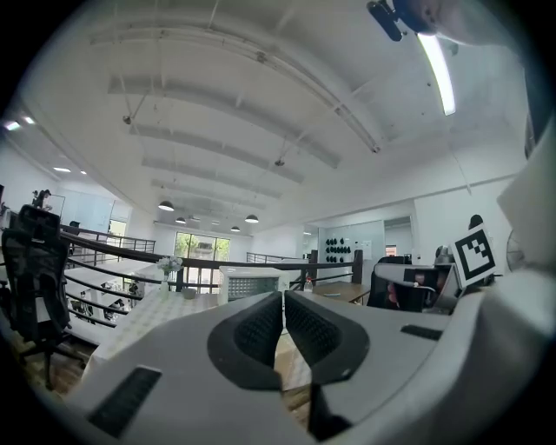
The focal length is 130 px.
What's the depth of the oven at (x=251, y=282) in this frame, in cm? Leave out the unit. 82
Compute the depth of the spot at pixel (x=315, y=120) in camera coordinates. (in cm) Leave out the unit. 214
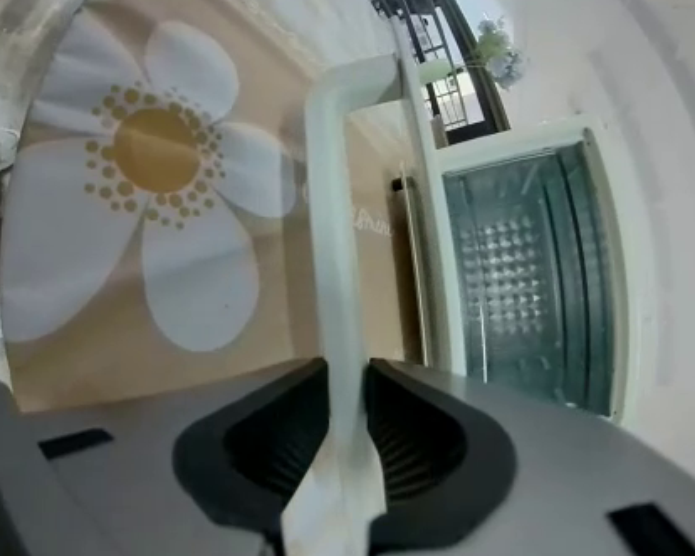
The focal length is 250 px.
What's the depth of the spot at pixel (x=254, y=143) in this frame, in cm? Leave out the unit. 15
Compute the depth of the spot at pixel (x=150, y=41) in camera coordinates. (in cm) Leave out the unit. 8
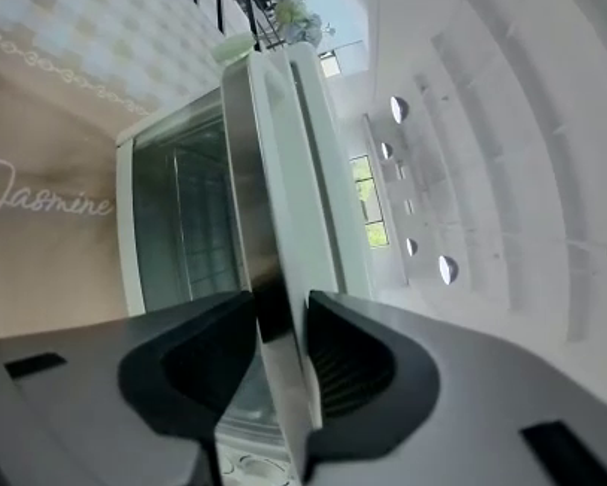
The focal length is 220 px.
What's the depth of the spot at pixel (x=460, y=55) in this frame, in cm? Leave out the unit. 273
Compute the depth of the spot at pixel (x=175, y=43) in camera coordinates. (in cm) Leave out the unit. 32
